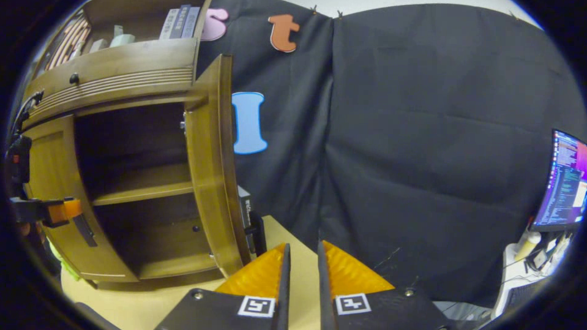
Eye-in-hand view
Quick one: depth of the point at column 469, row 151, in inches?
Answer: Approximately 20.9 in
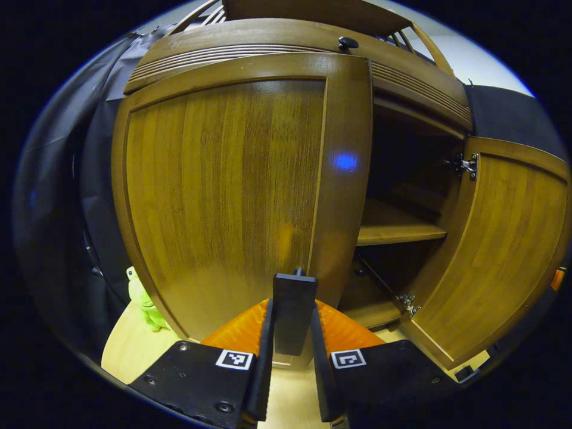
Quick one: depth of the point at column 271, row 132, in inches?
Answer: Approximately 4.4 in
